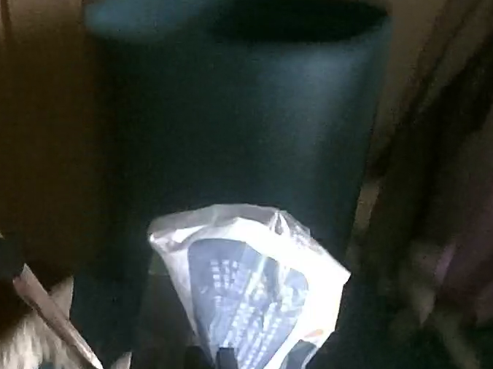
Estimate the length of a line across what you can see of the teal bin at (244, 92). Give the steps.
True span ~ 20.5 cm
Opposite edges: (109, 131), (376, 105)
Span in pixels = sqrt((376 - 109)**2 + (131 - 105)**2) = 268 px
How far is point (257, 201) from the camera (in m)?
0.378
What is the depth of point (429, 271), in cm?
45.8
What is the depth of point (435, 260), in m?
0.456
